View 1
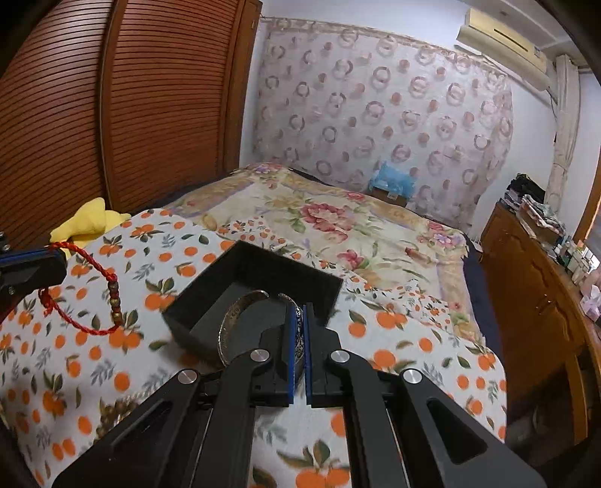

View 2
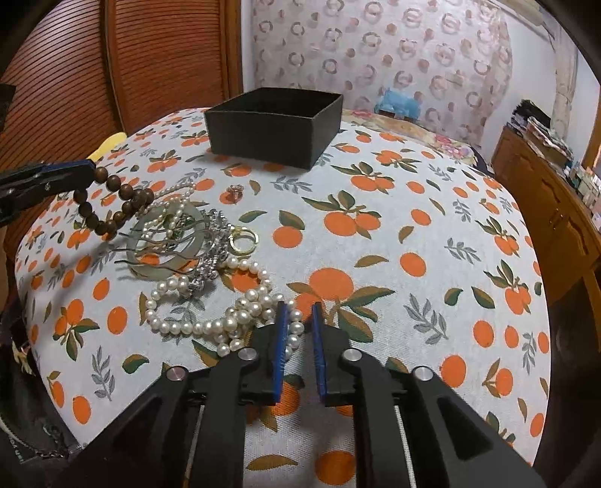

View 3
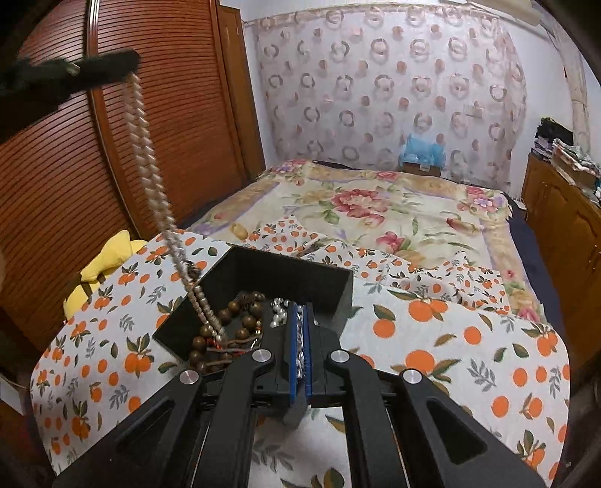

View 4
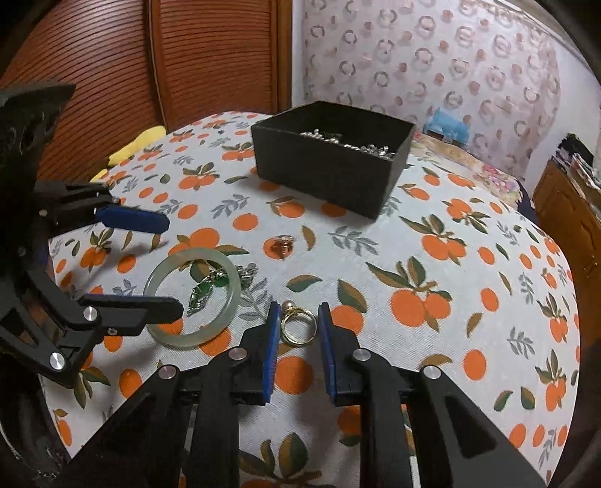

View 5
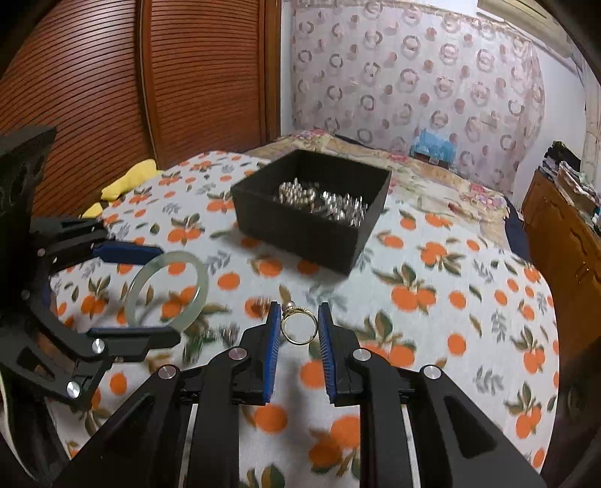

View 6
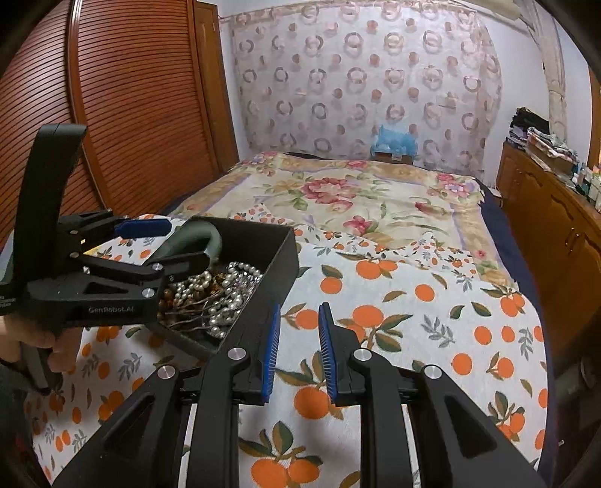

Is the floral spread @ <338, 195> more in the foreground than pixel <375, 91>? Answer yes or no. Yes
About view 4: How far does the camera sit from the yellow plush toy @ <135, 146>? 488 millimeters
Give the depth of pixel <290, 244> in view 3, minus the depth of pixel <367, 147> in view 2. 485 millimeters
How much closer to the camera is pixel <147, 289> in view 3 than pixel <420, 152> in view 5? 1299 millimeters
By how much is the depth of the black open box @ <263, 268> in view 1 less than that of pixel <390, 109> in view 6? 1237 millimeters
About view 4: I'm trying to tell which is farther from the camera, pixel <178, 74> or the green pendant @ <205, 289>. Pixel <178, 74>
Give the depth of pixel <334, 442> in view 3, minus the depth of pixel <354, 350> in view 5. 48 millimeters
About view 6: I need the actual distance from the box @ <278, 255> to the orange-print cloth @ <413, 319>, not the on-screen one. 131 millimeters
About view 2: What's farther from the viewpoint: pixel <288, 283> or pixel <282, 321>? Pixel <288, 283>
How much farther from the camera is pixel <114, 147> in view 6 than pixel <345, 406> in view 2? 528 millimeters
